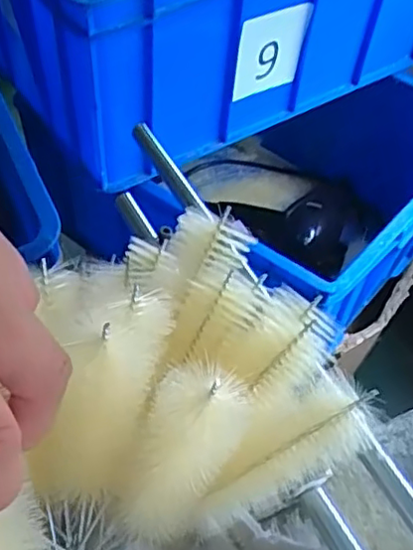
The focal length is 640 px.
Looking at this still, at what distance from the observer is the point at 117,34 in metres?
0.645

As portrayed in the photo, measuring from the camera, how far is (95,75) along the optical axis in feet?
2.175

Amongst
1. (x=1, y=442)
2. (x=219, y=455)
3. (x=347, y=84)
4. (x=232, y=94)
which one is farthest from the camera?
(x=347, y=84)

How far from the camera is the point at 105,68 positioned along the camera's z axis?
2.192 feet

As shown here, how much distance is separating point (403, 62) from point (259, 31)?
1.024 feet

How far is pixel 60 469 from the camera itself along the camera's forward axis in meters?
0.296

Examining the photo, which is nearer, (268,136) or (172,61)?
(172,61)

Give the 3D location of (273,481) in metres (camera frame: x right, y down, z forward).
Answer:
(0.036, 0.112, 0.341)

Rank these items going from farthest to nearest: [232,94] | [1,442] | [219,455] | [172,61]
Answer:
1. [232,94]
2. [172,61]
3. [219,455]
4. [1,442]

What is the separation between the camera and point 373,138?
3.849 ft

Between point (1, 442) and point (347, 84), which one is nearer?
point (1, 442)

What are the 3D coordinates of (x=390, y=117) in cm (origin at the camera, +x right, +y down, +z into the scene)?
(30.7, -26.2, 114.2)

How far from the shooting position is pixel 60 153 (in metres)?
0.865

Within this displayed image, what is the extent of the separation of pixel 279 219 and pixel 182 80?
0.367 meters

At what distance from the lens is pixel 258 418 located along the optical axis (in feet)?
1.121

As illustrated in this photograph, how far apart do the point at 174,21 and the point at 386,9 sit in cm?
33.9

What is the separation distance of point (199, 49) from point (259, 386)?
0.503 m

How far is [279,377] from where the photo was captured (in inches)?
13.29

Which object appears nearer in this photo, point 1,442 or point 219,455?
point 1,442

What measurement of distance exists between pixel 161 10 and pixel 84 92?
12.2cm

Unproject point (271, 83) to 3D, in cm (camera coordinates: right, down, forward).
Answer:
(7.9, -23.9, 84.5)

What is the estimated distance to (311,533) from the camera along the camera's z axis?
0.439m

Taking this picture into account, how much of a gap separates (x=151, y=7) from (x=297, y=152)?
60.7 centimetres
